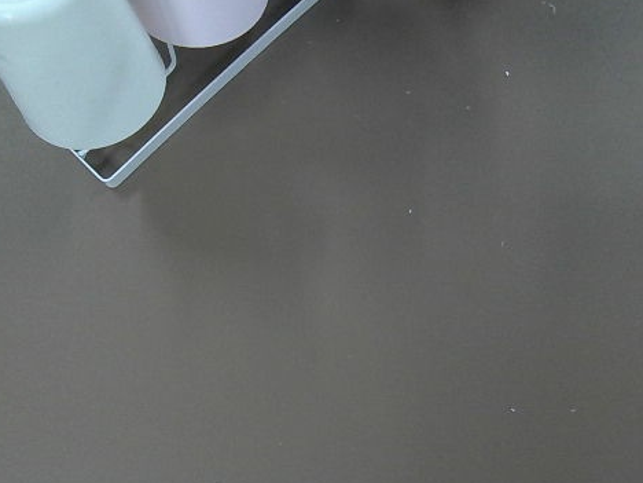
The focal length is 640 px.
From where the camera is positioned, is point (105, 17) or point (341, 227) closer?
point (105, 17)

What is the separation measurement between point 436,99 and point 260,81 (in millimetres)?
103

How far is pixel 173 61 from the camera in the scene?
373 millimetres

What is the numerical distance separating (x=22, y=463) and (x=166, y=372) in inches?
3.72

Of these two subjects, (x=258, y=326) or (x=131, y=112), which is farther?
(x=258, y=326)

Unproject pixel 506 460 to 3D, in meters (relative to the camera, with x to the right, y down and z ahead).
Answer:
(0.101, 0.120, 0.349)

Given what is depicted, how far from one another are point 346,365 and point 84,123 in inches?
7.30

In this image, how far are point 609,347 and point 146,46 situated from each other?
0.944 ft

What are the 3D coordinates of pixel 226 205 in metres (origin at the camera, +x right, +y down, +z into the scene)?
(-0.055, -0.021, 0.368)

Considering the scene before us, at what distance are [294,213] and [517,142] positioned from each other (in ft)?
0.440

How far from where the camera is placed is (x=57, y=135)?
287mm

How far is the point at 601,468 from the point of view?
1.147 feet

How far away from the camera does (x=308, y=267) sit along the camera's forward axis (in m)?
0.363

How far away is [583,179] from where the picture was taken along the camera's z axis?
0.373 metres

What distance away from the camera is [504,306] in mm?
362

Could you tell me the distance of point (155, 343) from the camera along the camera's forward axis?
35.5cm

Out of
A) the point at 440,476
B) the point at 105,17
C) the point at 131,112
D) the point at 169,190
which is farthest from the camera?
the point at 169,190

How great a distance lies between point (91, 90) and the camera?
266 millimetres

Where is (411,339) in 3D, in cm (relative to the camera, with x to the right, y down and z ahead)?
(5.0, 5.5, 35.8)

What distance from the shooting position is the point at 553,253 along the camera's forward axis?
36.6 cm

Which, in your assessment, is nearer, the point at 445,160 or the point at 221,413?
the point at 221,413

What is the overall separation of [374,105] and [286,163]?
61mm

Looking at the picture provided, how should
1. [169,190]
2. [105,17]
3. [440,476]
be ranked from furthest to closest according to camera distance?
[169,190]
[440,476]
[105,17]
